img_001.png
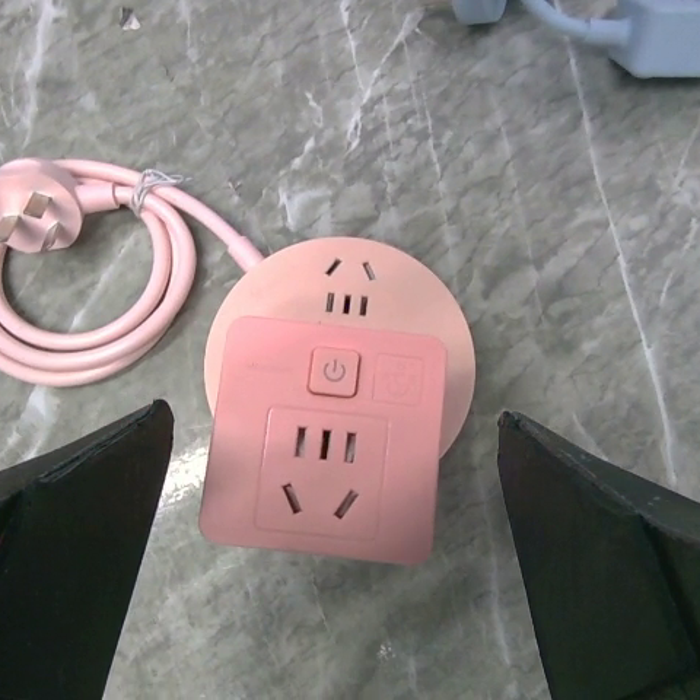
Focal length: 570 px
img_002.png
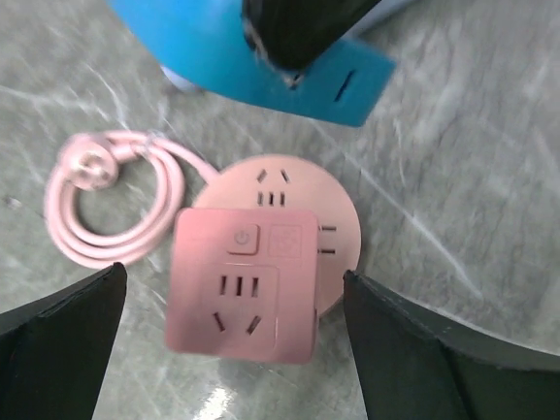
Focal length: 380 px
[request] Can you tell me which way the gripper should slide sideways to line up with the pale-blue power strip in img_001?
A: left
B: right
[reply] B: right
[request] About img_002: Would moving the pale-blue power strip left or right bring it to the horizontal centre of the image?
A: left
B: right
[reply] B: right
